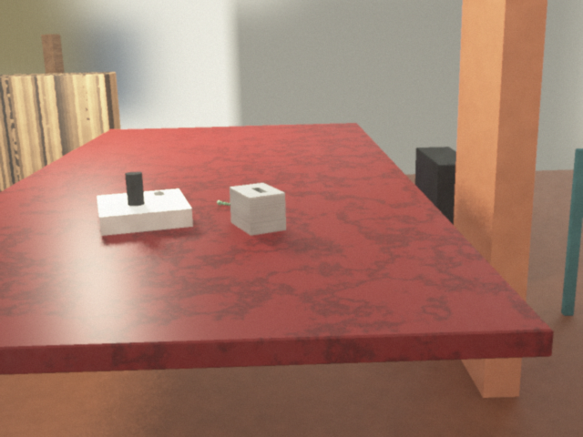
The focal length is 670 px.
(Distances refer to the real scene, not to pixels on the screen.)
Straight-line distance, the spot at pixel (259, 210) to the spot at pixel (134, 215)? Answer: Around 7.6 inches.
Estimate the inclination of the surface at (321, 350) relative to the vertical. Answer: Around 0°.
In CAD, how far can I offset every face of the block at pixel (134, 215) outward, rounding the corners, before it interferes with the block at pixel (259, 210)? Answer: Around 2.4 inches.
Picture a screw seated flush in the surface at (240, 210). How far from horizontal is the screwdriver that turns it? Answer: Around 0°.
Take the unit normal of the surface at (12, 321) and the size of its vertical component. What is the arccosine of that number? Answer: Around 0°.
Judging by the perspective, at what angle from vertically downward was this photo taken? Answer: Around 75°.
